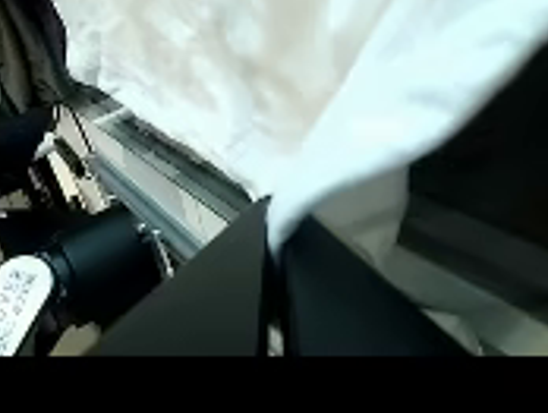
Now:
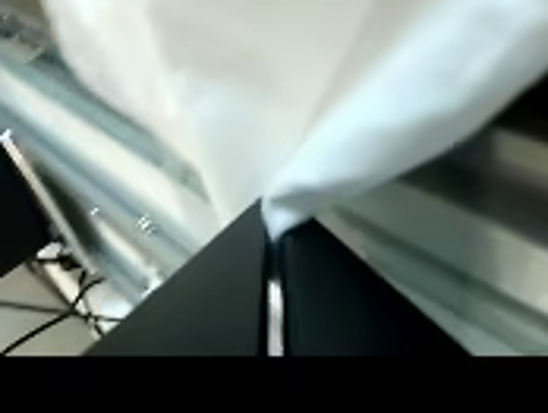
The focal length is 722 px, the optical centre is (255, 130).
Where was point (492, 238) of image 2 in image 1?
[510, 322]
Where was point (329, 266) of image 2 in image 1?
on the gripper
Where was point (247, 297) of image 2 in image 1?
on the gripper
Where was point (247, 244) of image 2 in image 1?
on the gripper
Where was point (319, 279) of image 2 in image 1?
on the gripper
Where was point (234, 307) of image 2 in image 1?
on the gripper
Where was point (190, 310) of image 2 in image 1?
on the gripper
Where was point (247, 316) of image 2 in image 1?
on the gripper
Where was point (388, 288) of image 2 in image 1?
on the gripper
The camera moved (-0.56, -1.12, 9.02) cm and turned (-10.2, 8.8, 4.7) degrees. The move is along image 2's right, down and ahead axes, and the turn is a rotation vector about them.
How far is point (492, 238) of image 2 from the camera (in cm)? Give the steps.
Same point in image 1: (510, 322)
Lens distortion: small
Corrected for the turn = (510, 322) rotated by (10.2, -8.8, -4.7) degrees = (394, 169)
Shift in x = 394 - 492 = -98 px
Pixels from centre = 394 - 255 = 139 px
Depth = (focal length · move right - pixels from centre · move ahead) / shift = (722 · (-0.56) - 139 · 9.02) / (-98) = (-404.32 - 1253.78) / (-98) = -1658.1 / (-98) = 16.9 cm
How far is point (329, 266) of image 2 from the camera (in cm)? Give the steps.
Same point in image 1: it moves with the camera, so can't triangulate
Depth ≈ 12.8 cm
